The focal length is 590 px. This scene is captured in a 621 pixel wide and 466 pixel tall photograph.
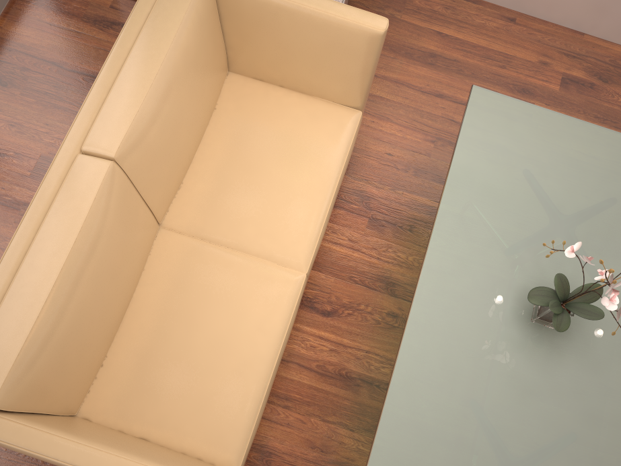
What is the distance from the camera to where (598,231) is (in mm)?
2223

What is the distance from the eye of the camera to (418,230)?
2791mm

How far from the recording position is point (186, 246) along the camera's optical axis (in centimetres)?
224

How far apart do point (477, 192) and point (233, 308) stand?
101 centimetres

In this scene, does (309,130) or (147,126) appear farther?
(309,130)

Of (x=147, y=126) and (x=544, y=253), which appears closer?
(x=147, y=126)

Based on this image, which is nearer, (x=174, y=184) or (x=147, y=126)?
(x=147, y=126)

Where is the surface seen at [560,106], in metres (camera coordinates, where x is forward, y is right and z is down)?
(3.14, 1.28, -0.65)

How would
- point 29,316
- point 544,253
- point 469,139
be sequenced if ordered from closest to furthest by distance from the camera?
point 29,316 → point 544,253 → point 469,139

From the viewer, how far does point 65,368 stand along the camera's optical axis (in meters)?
1.80

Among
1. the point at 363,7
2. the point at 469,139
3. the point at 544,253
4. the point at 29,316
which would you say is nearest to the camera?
the point at 29,316

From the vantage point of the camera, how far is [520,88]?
124 inches

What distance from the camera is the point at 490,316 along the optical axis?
2.06 meters

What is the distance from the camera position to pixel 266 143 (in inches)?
95.2

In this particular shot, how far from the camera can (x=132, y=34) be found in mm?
2106

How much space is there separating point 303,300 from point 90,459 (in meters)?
1.24

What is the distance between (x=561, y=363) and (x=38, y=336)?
168 cm

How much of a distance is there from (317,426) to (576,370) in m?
1.02

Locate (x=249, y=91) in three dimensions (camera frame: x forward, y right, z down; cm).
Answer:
(253, -25, -58)

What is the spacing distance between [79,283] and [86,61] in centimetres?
162

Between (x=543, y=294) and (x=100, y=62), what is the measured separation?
232 cm

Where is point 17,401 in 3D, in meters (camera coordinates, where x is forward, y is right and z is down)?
(1.63, -0.82, 0.47)

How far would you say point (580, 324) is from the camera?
207 cm
